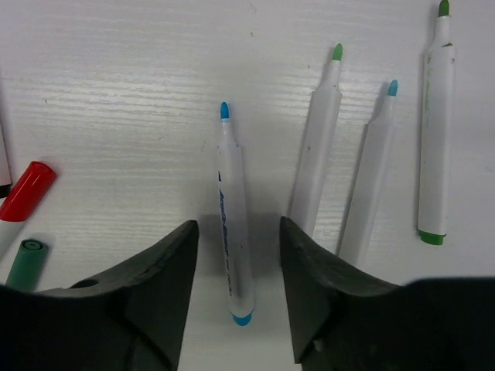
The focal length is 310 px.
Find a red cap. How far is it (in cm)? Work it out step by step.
Pixel: (39, 177)
Endpoints: (8, 220), (47, 165)
Apparent size = √((47 − 8)² + (220 − 165)²) = 67 px
True size ≈ 3.3 cm
Distance from the camera = focal length × true size ÷ apparent size = 310 × 3.3 ÷ 67 = 15.3 cm
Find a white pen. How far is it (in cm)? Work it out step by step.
Pixel: (229, 156)
Endpoints: (223, 103), (243, 325)
Apparent size = √((243 − 223)² + (325 − 103)²) = 223 px
True size ≈ 11.3 cm
Distance from the camera = focal length × true size ÷ apparent size = 310 × 11.3 ÷ 223 = 15.7 cm
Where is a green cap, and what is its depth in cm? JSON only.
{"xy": [26, 270], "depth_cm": 15.1}
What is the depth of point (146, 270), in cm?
8.6
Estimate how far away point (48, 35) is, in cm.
13.5
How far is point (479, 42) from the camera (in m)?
0.139
